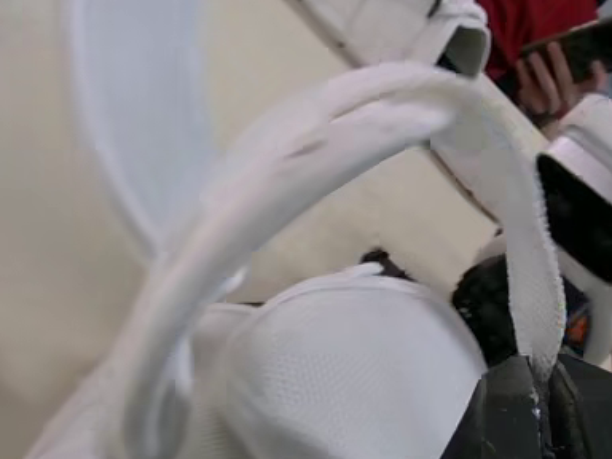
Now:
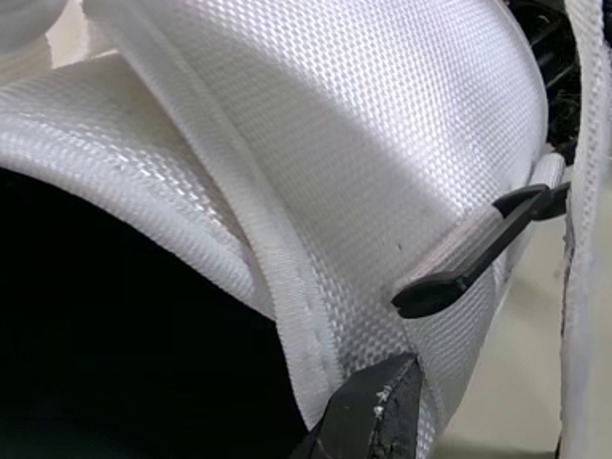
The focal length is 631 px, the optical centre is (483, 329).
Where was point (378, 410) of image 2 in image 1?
on the gripper
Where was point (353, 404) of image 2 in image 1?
on the gripper
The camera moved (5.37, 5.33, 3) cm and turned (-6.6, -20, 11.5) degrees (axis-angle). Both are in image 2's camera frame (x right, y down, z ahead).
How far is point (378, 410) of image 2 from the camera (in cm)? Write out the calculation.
Same point in image 1: it moves with the camera, so can't triangulate
Depth ≈ 8.0 cm
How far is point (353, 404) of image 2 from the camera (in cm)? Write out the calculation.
Same point in image 1: it moves with the camera, so can't triangulate
Depth ≈ 8.3 cm
